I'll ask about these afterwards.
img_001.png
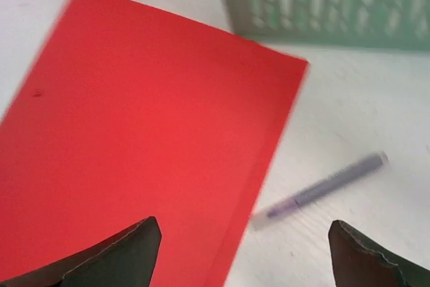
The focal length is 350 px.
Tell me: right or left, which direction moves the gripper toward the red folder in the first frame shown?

left

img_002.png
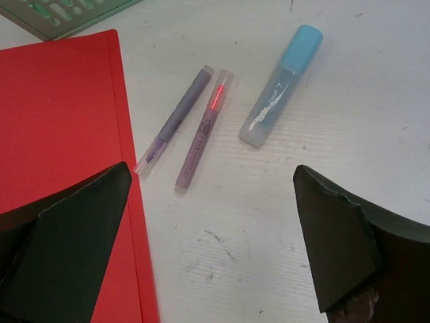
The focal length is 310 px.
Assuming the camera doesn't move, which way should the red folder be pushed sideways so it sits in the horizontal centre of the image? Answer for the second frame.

right

